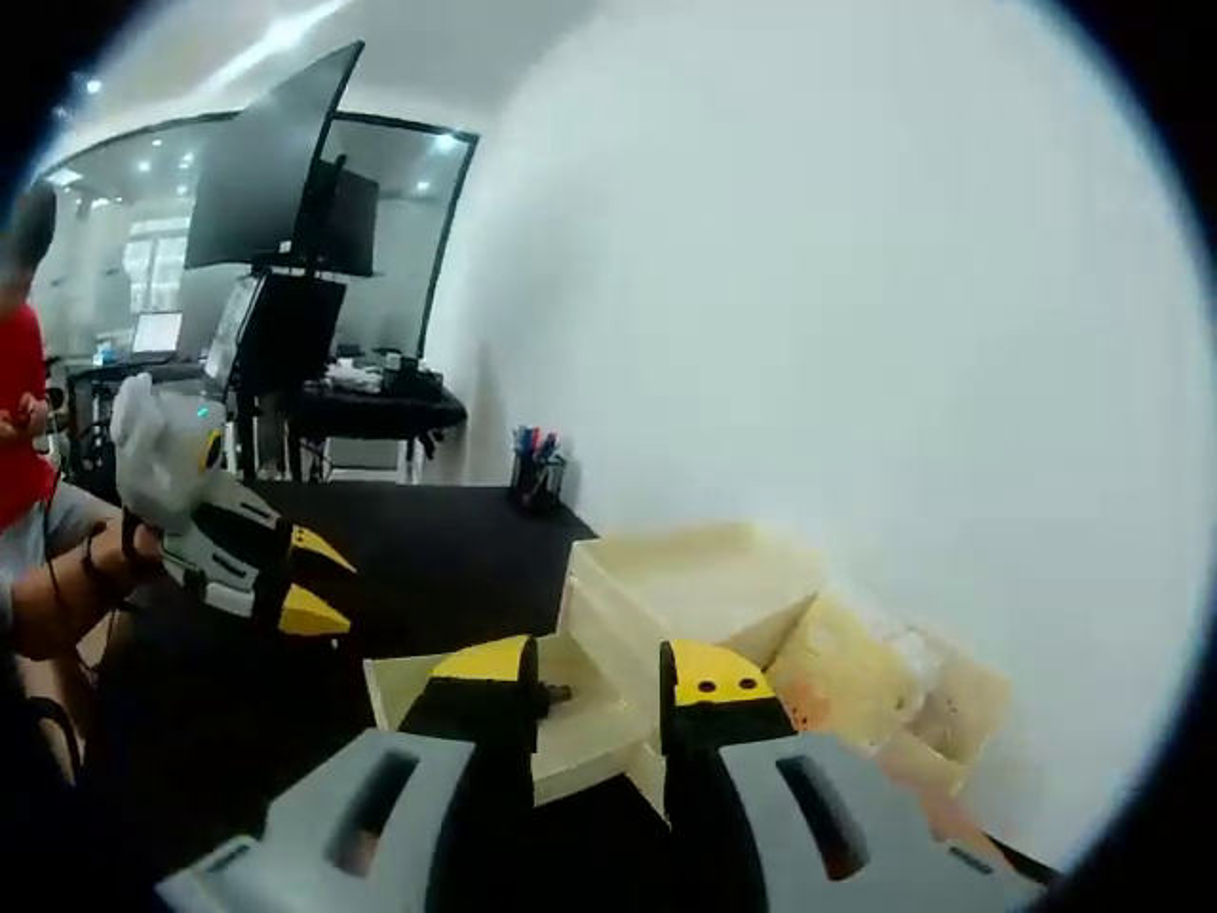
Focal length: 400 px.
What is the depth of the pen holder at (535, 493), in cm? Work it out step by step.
Actual span ≈ 8.9 cm
Edges: (512, 480), (562, 488)
Span in pixels = √((562 − 512)² + (488 − 480)²) = 51 px
Distance = focal length × actual span / span in pixels = 400 × 8.9 / 51 = 69.8 cm
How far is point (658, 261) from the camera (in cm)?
54.8
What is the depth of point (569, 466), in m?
0.742
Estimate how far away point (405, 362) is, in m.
1.266
